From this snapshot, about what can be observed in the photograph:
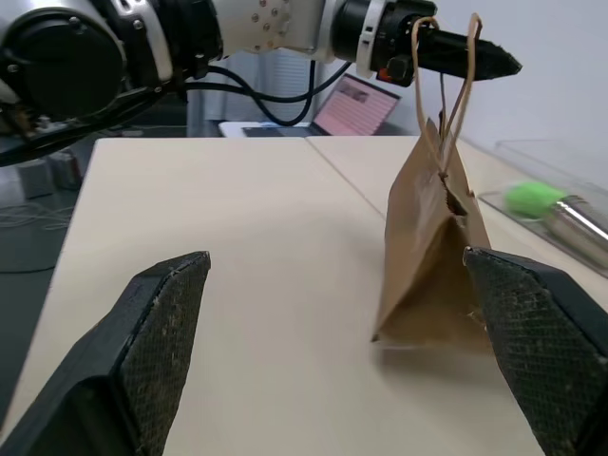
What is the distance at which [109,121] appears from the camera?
0.843 ft

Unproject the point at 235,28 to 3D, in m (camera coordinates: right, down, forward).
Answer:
(-0.047, -0.144, 0.268)

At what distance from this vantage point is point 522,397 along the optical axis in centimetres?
7.7

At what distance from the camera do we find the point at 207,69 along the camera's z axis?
0.899ft

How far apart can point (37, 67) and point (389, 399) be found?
0.294 m

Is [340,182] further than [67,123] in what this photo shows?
Yes

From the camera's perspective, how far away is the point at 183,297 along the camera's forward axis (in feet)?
0.272

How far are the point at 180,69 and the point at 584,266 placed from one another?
19.65 inches

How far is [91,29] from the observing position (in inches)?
7.83

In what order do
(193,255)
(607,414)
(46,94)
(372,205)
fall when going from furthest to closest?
(372,205) > (46,94) > (193,255) > (607,414)

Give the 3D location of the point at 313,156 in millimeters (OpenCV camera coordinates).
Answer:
(24, -125, 657)

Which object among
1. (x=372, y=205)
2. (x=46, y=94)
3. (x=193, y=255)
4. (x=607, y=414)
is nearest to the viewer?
(x=607, y=414)

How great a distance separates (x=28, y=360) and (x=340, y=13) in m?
0.342

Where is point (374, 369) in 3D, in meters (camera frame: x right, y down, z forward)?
(0.057, 0.107, 0.280)

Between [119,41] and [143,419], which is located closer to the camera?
[143,419]

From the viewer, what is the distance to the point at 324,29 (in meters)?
0.281

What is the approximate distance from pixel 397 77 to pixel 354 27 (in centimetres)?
4.8

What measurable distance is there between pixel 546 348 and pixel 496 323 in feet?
0.059

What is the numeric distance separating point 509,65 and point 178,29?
0.728 ft

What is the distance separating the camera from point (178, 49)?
0.833 feet

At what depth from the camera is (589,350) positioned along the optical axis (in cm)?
6.0

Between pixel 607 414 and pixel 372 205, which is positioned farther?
pixel 372 205

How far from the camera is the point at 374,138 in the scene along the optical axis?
0.771 meters
